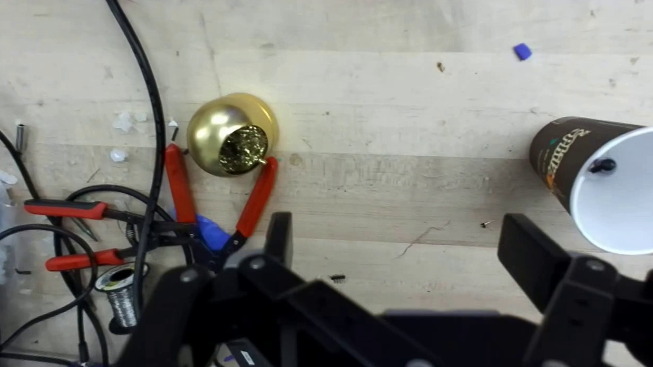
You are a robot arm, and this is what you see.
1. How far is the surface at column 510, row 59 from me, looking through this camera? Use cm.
32.5
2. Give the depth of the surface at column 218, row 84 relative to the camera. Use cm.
35.2
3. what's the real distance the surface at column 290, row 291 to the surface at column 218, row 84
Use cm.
29.6
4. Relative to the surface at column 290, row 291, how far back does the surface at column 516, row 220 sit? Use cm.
5.3
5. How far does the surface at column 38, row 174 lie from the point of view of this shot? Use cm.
39.8
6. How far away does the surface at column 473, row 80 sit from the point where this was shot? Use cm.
33.4
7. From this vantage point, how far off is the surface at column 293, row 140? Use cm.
36.4
